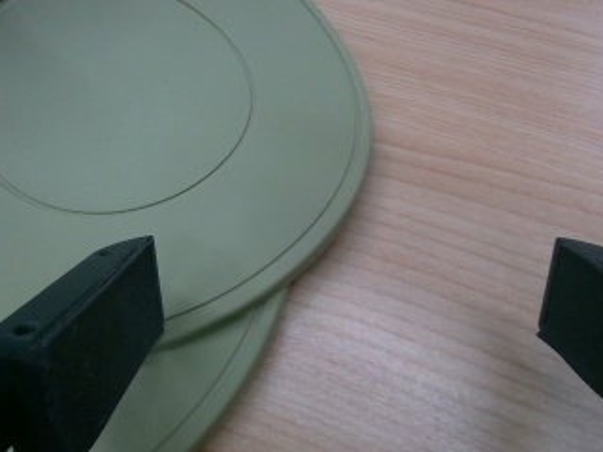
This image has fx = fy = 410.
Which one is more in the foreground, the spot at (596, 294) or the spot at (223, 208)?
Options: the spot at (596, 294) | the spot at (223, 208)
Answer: the spot at (596, 294)
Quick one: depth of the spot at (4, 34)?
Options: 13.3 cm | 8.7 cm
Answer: 13.3 cm
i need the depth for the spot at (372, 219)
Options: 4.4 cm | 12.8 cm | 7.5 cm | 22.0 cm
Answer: 12.8 cm
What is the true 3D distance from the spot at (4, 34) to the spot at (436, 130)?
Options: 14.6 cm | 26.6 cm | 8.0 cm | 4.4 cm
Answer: 14.6 cm
